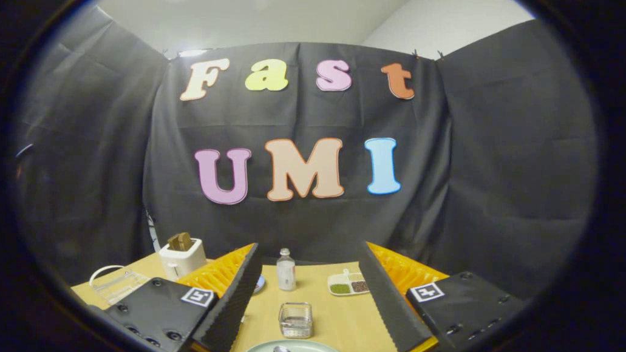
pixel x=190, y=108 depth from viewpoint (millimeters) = 922
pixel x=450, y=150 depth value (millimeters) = 928
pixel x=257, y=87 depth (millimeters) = 961
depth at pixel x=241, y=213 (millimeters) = 903
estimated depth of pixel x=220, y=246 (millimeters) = 888
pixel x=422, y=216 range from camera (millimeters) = 907
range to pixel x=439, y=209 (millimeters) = 895
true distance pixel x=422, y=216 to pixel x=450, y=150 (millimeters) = 457
